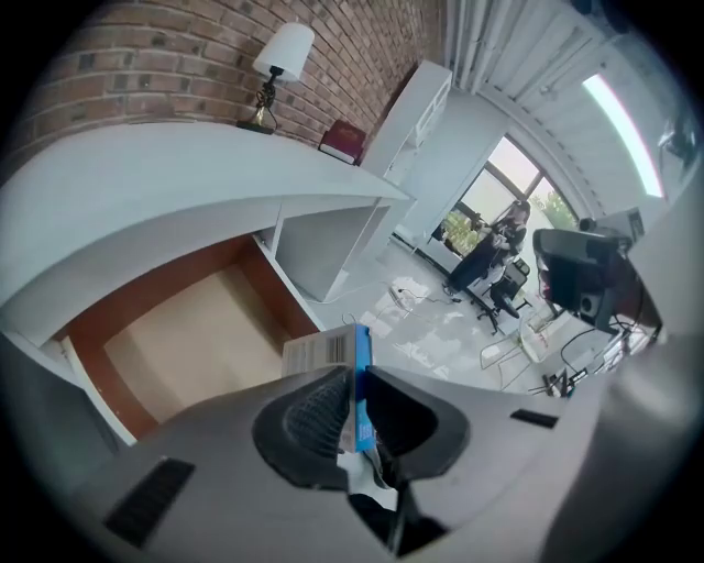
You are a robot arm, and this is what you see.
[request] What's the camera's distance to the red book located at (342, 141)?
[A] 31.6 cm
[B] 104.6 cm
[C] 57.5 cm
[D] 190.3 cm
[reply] C
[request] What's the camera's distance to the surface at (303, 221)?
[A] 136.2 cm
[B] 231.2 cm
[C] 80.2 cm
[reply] C
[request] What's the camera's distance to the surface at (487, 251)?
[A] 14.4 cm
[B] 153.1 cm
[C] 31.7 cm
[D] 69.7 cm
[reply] B
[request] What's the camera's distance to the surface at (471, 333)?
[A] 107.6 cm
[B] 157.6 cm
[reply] B
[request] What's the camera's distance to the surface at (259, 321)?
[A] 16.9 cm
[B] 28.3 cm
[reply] B
